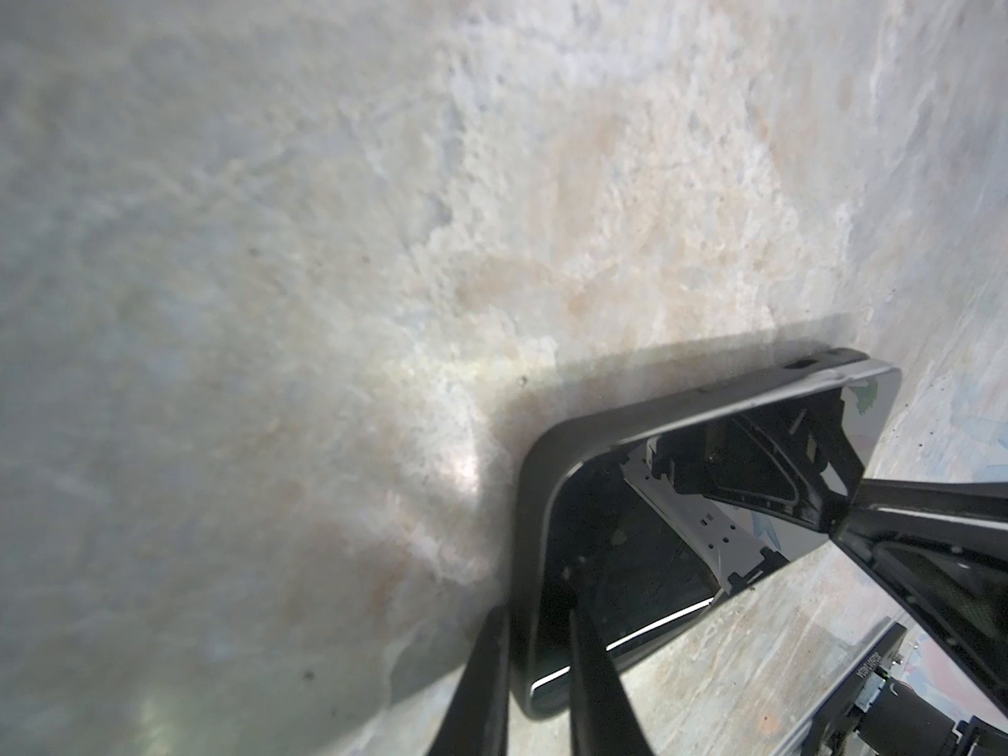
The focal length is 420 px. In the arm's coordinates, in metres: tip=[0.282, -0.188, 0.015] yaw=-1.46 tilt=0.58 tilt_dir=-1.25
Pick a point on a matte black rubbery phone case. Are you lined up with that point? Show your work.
Matte black rubbery phone case: pixel (533, 498)
Going straight down, the gripper lands at: (534, 632)
Error right in the picture ~ 0.000 m
Error up in the picture ~ 0.033 m
Picture right, in the arm's axes = (cos(yaw), sin(yaw)) = (cos(-1.46), sin(-1.46)) = (0.111, -0.994)
Picture up, in the arm's axes = (-sin(yaw), cos(yaw)) = (0.994, 0.111)
Move = error right * picture right + error up * picture up = 0.000 * (0.111, -0.994) + 0.033 * (0.994, 0.111) = (0.033, 0.004) m
New position = tip + move = (0.282, -0.188) + (0.033, 0.004) = (0.315, -0.184) m
Length of the move = sqrt(0.033**2 + 0.004**2) = 0.033 m
Lined up (within 0.02 m)? 0.033 >= 0.02, so no
